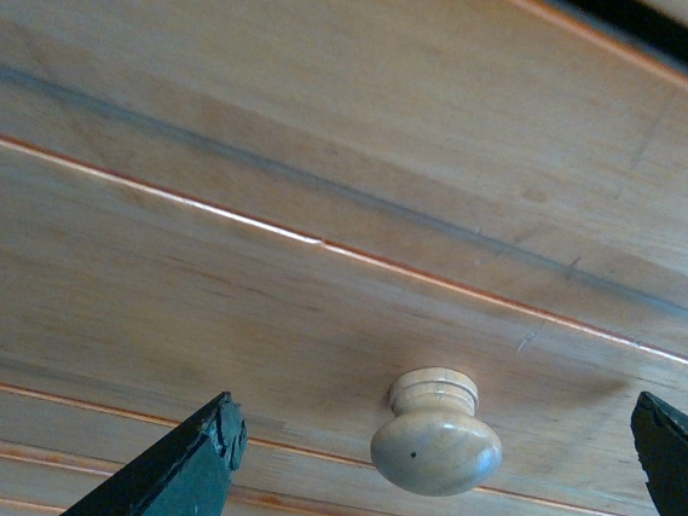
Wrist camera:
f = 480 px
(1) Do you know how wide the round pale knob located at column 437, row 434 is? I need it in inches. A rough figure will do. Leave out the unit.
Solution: 1
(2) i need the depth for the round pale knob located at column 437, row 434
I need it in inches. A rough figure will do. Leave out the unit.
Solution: 3
